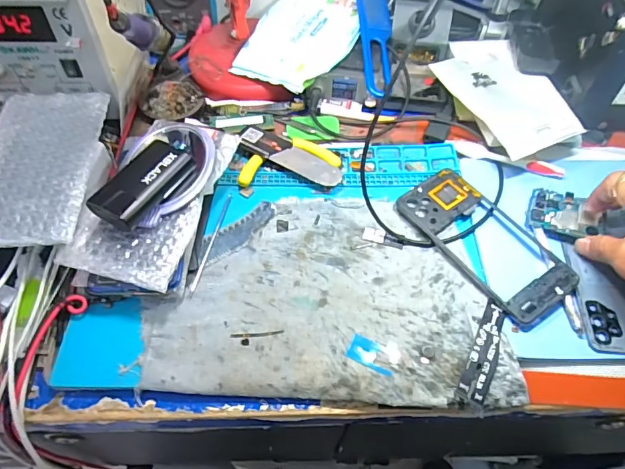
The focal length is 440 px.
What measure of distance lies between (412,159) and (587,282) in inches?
7.72

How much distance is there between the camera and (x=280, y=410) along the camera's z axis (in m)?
0.335

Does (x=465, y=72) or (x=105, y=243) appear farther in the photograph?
(x=465, y=72)

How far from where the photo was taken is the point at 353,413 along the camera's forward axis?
1.109 ft

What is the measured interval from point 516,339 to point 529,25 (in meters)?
0.413

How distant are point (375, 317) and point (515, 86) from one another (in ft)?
1.042

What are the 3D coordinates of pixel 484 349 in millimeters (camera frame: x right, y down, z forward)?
(133, 89, 343)

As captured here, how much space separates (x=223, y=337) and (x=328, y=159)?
0.204 m

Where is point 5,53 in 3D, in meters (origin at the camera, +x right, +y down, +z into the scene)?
(-0.289, -0.170, 0.419)

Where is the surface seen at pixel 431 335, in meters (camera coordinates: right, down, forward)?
(0.096, 0.081, 0.357)

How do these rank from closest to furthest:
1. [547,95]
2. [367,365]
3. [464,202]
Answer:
[367,365] < [464,202] < [547,95]

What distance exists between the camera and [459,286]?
383mm

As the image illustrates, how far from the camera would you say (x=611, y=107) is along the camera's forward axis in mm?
471

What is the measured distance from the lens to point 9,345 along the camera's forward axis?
0.343m

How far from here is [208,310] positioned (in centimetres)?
36.8

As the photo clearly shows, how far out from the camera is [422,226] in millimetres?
408

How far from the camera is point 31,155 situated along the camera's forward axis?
0.393 m

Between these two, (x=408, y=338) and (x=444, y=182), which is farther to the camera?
(x=444, y=182)

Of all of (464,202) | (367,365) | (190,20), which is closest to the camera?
(367,365)

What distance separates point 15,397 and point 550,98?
1.856 ft

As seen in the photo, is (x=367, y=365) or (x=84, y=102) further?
(x=84, y=102)

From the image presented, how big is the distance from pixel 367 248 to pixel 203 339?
0.536 feet

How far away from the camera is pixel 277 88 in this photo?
49.7cm
